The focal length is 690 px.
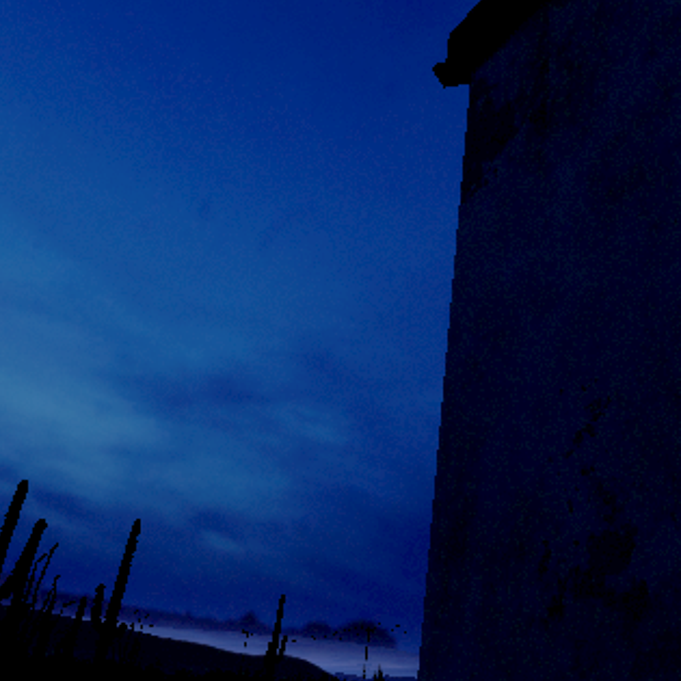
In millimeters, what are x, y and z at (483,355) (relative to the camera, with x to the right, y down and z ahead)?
(489, 49, 2230)

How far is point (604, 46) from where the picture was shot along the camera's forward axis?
85.6 inches

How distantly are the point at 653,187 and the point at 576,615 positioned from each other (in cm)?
111

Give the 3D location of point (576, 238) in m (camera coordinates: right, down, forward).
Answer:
(0.72, -0.30, 1.99)

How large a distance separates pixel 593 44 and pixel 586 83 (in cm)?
16

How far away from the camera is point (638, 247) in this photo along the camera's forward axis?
5.72 feet

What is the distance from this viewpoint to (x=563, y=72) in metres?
2.35

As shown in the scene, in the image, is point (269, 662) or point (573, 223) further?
point (269, 662)

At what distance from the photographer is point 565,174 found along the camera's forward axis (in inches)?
84.3

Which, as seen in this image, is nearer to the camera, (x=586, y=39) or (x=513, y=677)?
(x=513, y=677)

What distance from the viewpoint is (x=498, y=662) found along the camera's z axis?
1.73 m

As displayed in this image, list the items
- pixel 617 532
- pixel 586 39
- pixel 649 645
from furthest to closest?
1. pixel 586 39
2. pixel 617 532
3. pixel 649 645

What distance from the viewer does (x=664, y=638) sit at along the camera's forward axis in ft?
4.37

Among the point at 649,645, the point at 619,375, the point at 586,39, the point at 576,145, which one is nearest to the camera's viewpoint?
the point at 649,645

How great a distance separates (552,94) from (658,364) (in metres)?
1.23

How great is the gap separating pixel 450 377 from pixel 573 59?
118cm

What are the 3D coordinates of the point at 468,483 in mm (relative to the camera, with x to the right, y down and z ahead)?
(409, 434, 2084)

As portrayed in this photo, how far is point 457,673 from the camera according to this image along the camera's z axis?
73.1 inches

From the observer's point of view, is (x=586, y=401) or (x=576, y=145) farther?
(x=576, y=145)

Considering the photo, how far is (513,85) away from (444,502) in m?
1.62

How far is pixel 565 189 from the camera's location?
83.3 inches

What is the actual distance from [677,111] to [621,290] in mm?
517

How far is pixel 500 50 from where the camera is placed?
9.31ft
